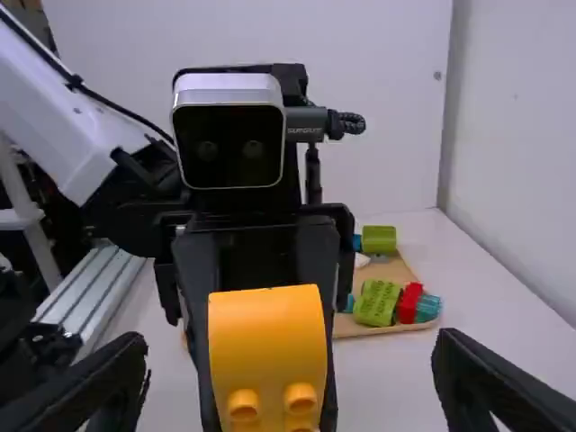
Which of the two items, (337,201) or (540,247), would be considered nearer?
(540,247)

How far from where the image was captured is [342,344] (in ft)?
1.606

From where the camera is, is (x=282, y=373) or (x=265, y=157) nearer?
(x=282, y=373)

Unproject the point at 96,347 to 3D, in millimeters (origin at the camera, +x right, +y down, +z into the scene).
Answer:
(-280, 186, 509)

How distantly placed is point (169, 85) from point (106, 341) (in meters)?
0.496

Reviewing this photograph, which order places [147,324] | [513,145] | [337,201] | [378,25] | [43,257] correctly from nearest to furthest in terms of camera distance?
[147,324], [513,145], [378,25], [337,201], [43,257]

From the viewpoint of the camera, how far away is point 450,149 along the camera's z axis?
0.824 m

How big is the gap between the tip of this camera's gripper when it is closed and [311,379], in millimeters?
10

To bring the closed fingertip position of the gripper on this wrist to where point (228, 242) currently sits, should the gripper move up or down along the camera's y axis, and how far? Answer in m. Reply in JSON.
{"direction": "up", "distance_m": 0.025}

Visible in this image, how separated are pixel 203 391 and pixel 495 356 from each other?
0.266ft

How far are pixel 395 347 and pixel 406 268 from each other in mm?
193

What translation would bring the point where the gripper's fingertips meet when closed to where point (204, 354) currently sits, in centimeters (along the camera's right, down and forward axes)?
(-2.8, 0.9, 2.0)

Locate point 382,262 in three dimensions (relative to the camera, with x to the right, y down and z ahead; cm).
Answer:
(17.6, 7.9, 66.1)

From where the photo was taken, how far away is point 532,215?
579mm

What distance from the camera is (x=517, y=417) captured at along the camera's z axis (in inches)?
2.42

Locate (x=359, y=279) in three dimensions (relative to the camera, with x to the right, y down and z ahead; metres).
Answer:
(0.124, 0.104, 0.622)

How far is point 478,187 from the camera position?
73.0cm

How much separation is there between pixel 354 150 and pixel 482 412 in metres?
0.757

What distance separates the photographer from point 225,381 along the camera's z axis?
9.2 cm

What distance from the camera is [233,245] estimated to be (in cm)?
16.2

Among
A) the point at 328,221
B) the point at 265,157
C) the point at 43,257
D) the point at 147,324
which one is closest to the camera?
the point at 265,157

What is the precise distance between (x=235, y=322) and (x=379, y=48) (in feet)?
2.487

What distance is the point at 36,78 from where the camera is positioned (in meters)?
0.219

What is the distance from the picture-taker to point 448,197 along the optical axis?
86.2cm

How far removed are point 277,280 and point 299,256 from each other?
3.2 centimetres

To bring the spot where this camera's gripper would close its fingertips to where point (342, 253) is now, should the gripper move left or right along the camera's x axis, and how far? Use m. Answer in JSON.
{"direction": "right", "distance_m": 0.028}

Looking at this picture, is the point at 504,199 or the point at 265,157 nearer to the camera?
the point at 265,157
